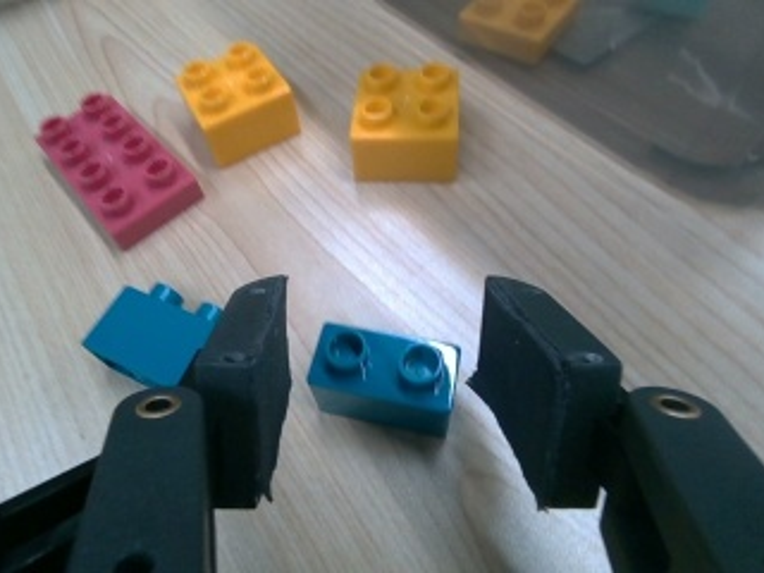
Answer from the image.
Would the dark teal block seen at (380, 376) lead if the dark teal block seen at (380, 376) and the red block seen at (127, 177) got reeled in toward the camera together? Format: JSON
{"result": "yes"}
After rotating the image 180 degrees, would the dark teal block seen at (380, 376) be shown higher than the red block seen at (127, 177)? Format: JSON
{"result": "yes"}
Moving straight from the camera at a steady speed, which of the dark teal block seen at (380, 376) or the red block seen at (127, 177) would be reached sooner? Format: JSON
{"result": "the dark teal block"}
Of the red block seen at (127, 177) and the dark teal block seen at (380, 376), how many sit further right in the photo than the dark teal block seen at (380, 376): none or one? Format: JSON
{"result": "none"}
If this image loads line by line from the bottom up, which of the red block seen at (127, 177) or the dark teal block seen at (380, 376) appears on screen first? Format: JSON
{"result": "the dark teal block"}
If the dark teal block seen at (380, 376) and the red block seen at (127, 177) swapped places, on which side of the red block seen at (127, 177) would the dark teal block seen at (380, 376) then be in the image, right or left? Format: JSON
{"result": "left"}
